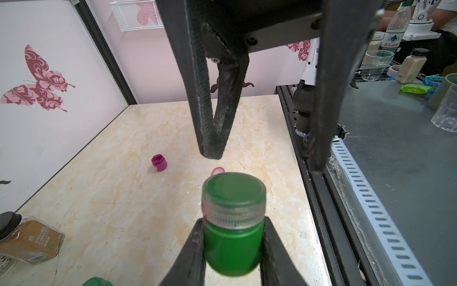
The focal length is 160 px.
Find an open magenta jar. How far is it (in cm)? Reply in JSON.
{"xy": [159, 162], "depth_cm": 42.9}
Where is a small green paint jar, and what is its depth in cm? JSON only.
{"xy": [233, 247], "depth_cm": 7.2}
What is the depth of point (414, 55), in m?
0.611
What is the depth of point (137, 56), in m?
0.704
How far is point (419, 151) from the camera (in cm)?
38.6
